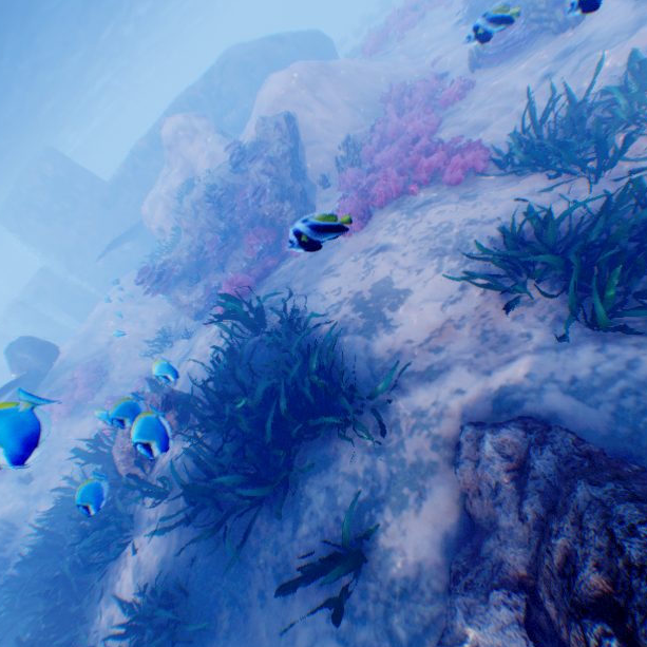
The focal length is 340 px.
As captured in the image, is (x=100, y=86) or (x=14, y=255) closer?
(x=100, y=86)

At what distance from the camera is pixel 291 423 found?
5.42 meters

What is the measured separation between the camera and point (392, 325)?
6.38m

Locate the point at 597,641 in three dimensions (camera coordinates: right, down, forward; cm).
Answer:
(158, 182, 196)

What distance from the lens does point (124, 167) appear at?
2537 centimetres

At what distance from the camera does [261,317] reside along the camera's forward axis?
25.7ft

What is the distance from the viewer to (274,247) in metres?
12.4

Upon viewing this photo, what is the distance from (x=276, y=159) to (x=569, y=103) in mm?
9397

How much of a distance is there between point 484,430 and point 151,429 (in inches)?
148

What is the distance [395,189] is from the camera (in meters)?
8.80

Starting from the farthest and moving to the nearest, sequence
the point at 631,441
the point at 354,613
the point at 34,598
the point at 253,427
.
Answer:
1. the point at 34,598
2. the point at 253,427
3. the point at 354,613
4. the point at 631,441

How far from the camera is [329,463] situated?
5.33m

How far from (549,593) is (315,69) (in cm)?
1775

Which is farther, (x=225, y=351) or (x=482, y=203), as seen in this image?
(x=225, y=351)

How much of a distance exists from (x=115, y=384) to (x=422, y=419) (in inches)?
572

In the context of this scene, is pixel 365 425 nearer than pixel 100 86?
Yes

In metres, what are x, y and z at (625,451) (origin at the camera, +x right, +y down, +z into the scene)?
(3.13, 1.32, 3.51)

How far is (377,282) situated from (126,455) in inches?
259

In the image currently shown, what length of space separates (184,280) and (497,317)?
41.0 ft

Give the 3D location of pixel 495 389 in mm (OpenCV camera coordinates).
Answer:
(2318, 893, 4553)

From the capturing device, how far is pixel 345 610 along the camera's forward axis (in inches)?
174

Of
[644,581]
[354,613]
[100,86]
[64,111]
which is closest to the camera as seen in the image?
[644,581]

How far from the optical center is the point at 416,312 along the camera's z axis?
6.22 meters
